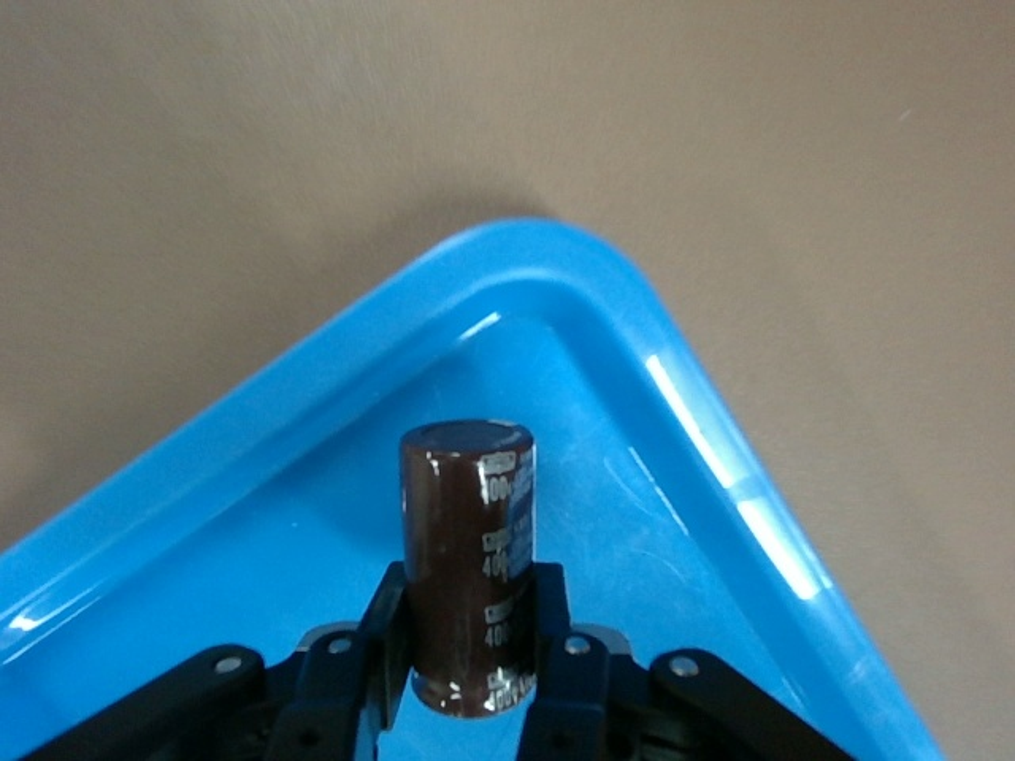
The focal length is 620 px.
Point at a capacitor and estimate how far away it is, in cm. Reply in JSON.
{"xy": [470, 538], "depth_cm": 12.4}
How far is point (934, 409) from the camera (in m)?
0.186
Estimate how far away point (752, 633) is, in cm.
19.5
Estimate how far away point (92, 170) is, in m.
0.162
